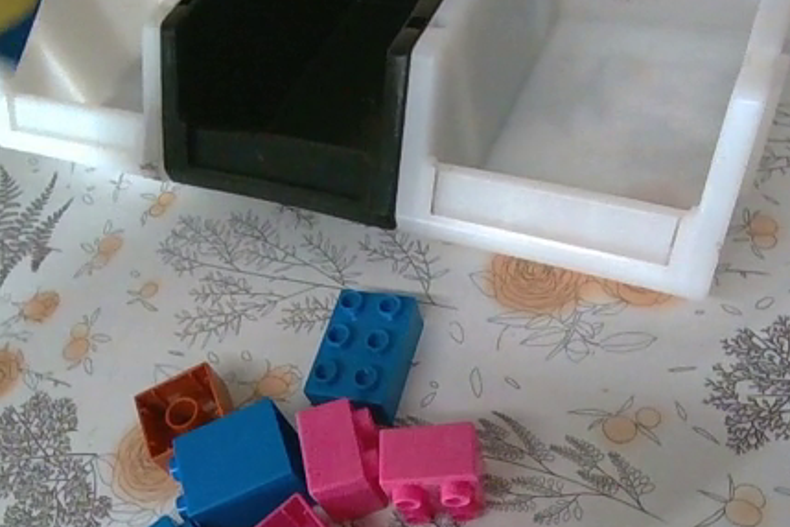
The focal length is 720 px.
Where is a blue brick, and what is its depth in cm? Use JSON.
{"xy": [236, 467], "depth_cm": 24.5}
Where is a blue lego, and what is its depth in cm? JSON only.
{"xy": [376, 328], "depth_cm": 27.7}
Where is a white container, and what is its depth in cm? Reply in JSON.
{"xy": [601, 63], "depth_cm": 34.8}
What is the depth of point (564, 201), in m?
0.256
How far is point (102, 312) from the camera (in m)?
0.339
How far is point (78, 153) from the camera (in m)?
0.357
